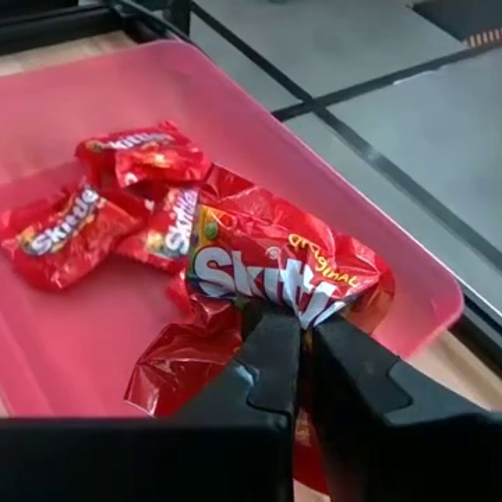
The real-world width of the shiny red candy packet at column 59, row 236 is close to 3.0 in.
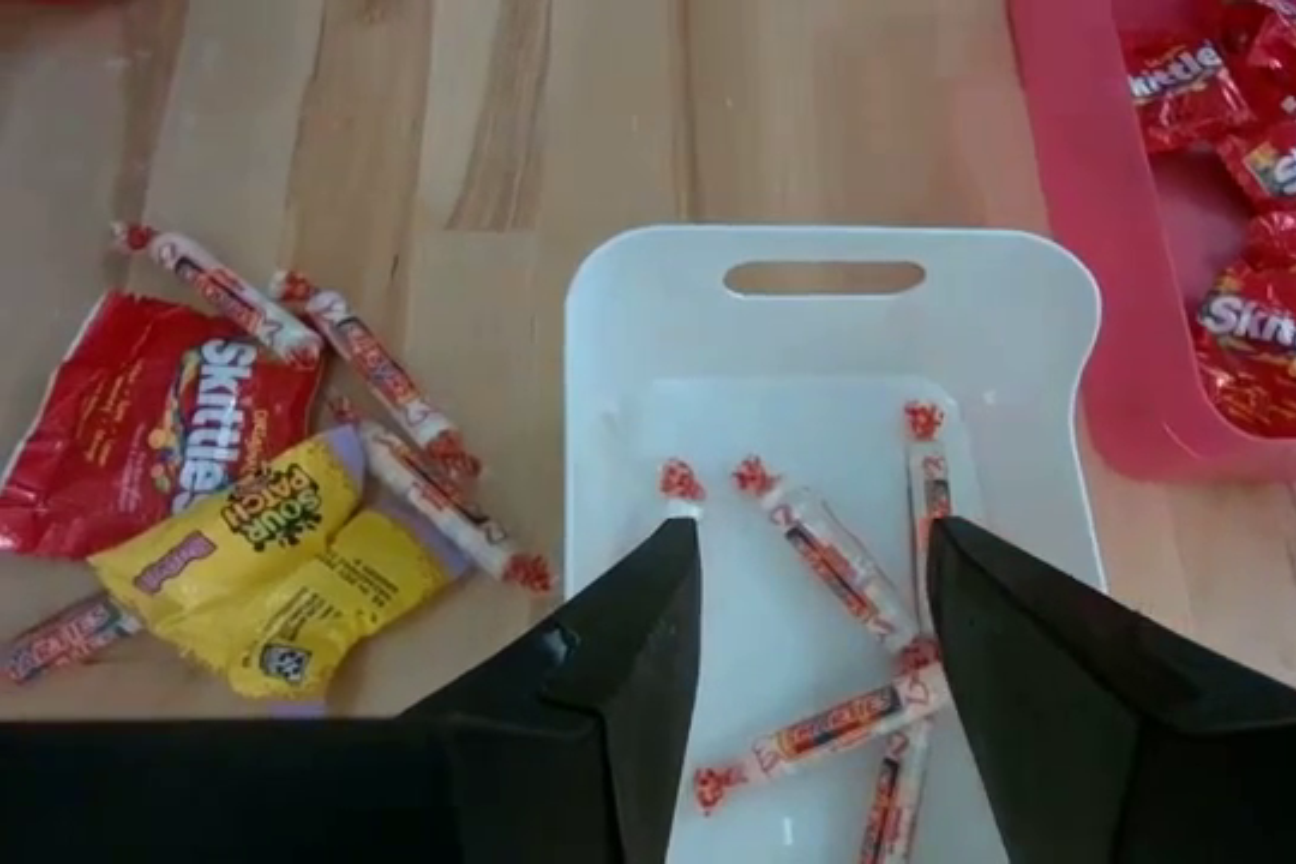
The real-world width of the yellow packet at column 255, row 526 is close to 1.0 in.
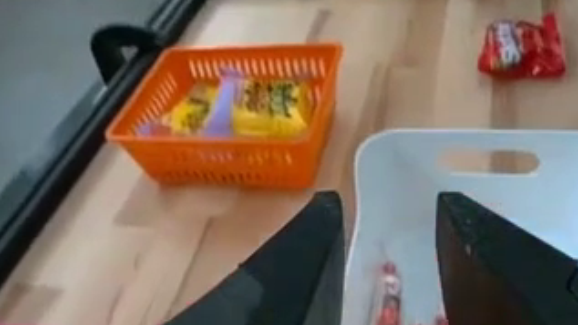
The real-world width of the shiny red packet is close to 2.4 in.
